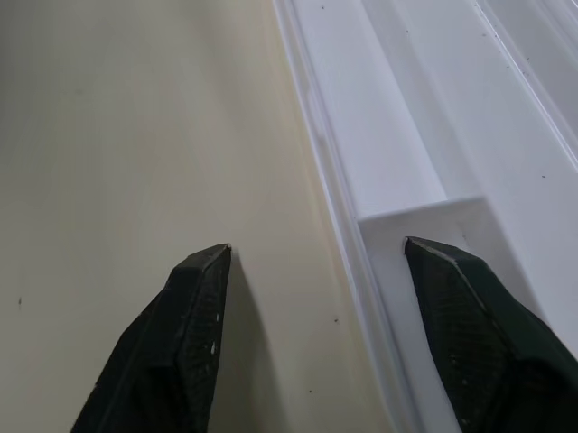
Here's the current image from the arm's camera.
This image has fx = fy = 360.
Depth-wise, the point at (449, 157) or the point at (484, 285): which comes first? Return JSON. -> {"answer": "point at (484, 285)"}
What depth does the camera see the point at (177, 274) at in inches? Return JSON. -> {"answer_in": 3.0}
Camera distance of the point at (487, 377) in inches? Return JSON. -> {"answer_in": 2.5}
i need the depth for the point at (287, 288)
Answer in inches. Return JSON. -> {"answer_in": 4.0}
Say the depth of the point at (386, 369). Answer in inches. Return JSON. -> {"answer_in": 3.5}
Judging from the image, how far is the point at (487, 377) from the point at (287, 288) in inches? Return JSON. -> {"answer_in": 2.1}
What distance is the point at (499, 377) from the camera at in inches? Return JSON. -> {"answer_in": 2.4}
